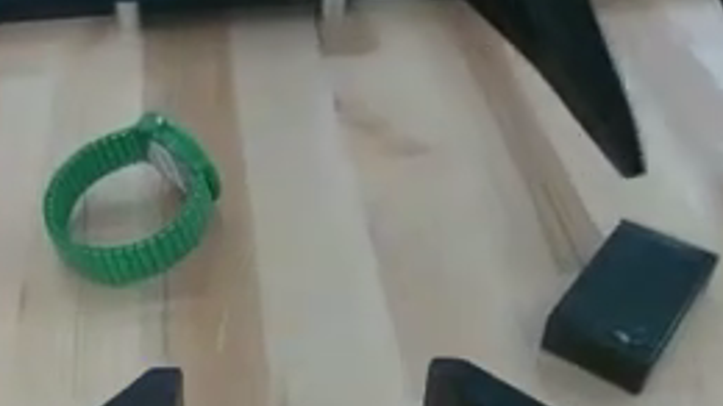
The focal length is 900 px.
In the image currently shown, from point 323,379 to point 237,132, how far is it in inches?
5.55

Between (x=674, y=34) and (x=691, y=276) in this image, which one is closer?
(x=691, y=276)

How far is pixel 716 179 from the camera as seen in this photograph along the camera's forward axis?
387mm

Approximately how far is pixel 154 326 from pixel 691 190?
0.722 feet

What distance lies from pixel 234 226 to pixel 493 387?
0.260 metres

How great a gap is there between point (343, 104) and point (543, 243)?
11.7 cm

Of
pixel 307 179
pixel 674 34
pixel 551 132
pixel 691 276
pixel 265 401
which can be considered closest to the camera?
pixel 265 401

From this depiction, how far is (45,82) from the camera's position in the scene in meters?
0.423

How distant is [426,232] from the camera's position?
35.5 centimetres

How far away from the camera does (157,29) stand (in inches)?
18.18

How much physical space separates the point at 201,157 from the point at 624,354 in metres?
0.163

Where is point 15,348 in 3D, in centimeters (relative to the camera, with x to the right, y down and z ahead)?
(-12.0, 5.0, 29.7)

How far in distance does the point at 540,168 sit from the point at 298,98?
0.113 meters

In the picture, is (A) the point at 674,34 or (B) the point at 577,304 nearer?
(B) the point at 577,304

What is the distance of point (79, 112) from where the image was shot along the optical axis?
0.404 m

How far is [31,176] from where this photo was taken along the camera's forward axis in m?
0.369

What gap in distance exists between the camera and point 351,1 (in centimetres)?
49.0

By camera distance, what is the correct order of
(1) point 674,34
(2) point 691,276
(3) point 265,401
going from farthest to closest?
(1) point 674,34
(2) point 691,276
(3) point 265,401

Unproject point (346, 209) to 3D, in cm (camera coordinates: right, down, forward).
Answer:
(-0.7, 0.3, 36.1)

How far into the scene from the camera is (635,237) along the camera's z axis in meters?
0.333

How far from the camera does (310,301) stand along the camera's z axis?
0.323 meters

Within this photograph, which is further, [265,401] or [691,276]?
[691,276]

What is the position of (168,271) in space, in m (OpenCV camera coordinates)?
(-0.073, 0.025, 0.331)
